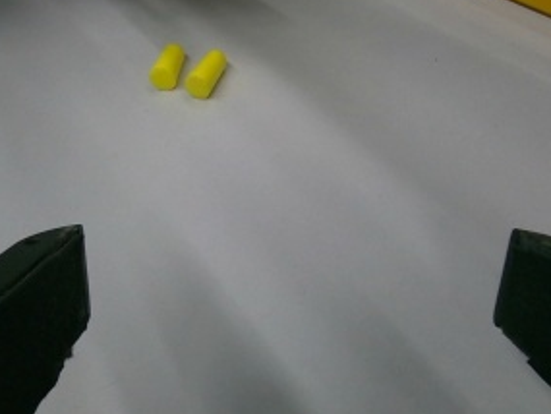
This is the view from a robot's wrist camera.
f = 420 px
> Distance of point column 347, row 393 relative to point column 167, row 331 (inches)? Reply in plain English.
The real-world distance between point column 167, row 331 and point column 347, row 393 is approximately 2.2 in.
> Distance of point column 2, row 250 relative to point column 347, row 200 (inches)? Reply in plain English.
The real-world distance between point column 347, row 200 and point column 2, row 250 is approximately 5.1 in.
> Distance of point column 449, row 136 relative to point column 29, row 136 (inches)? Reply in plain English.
The real-world distance between point column 29, row 136 and point column 449, row 136 is approximately 7.2 in.
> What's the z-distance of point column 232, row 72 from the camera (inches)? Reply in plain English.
Measured from the camera, point column 232, row 72 is 7.8 in away.
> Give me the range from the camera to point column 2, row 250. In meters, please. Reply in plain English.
The distance between the lens and point column 2, row 250 is 0.152 m.
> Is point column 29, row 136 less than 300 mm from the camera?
yep
